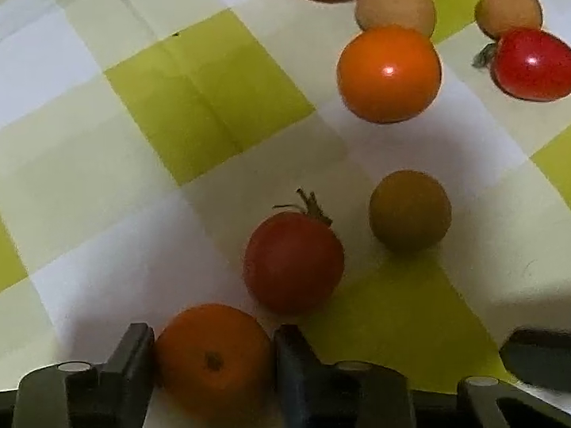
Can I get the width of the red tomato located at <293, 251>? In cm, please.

2.9 centimeters.

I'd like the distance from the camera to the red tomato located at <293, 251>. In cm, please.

15.8 centimeters.

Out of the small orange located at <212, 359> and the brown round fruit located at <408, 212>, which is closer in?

The small orange.

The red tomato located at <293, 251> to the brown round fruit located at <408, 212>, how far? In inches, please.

1.4 inches.

